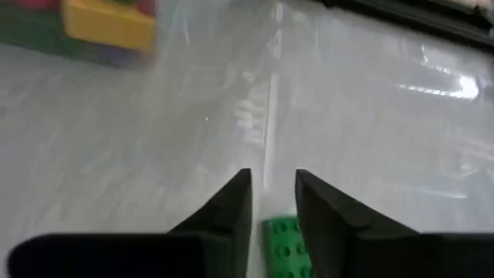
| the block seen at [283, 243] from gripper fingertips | 10 cm |
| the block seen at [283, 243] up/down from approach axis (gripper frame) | 8 cm down |
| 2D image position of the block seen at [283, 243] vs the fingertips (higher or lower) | lower |
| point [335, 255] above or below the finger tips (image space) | below |
